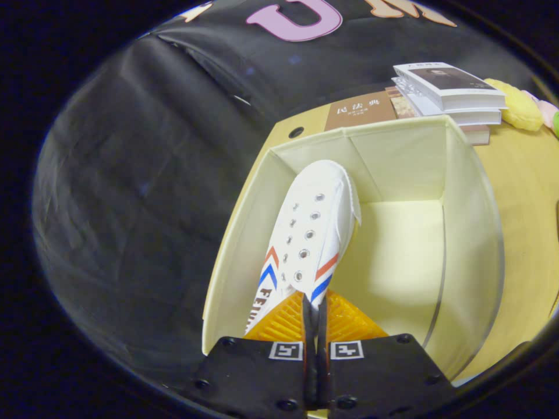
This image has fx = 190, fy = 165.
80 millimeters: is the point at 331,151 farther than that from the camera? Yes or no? yes
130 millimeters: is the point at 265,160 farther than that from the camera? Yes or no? yes
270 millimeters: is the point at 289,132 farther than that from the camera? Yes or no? yes
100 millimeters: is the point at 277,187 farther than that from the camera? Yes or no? yes
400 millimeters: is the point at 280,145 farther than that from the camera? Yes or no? no
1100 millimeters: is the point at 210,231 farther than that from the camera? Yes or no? no
